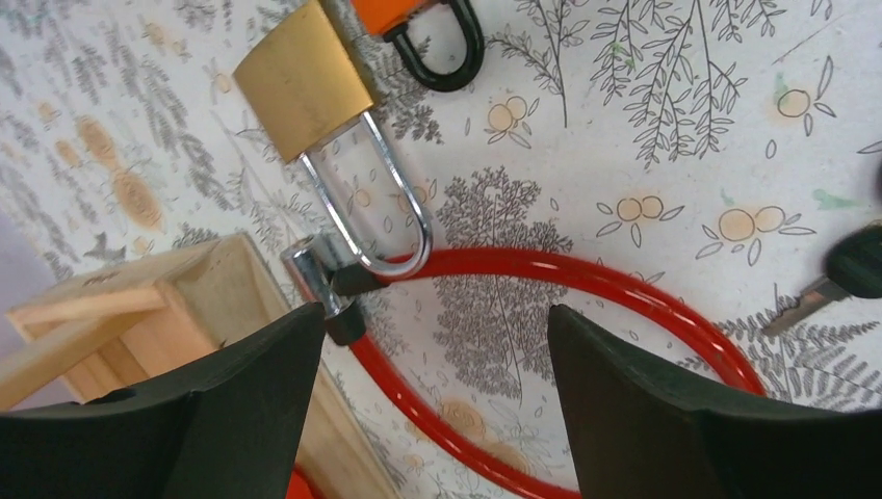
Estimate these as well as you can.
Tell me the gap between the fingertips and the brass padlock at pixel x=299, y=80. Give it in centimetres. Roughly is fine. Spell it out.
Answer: eleven centimetres
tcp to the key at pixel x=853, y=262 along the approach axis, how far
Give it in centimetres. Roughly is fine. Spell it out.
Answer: one centimetre
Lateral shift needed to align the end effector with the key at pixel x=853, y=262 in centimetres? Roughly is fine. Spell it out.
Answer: right: fourteen centimetres
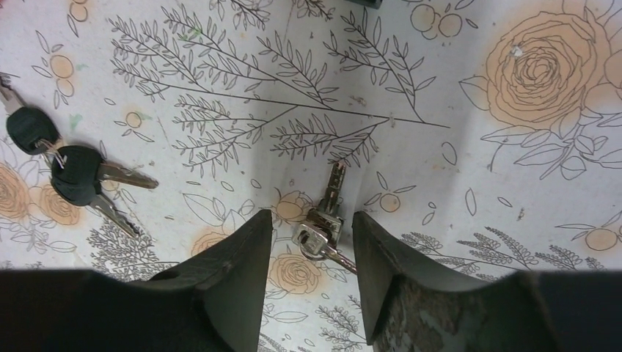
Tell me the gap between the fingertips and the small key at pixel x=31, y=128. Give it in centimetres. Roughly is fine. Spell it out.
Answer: fifteen centimetres
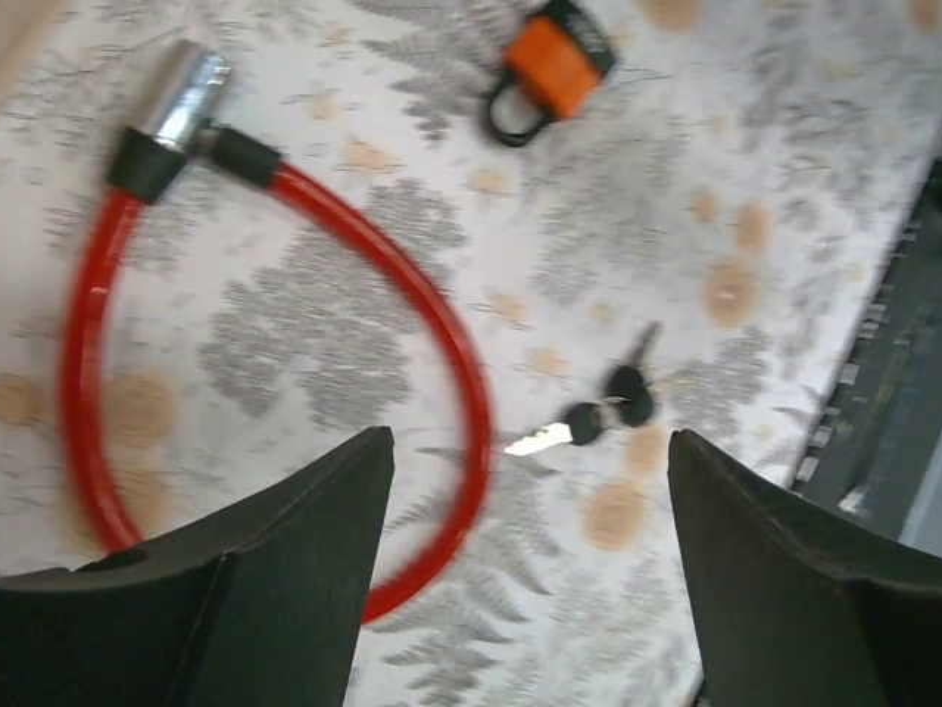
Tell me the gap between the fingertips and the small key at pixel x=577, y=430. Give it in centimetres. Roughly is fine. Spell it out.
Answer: nineteen centimetres
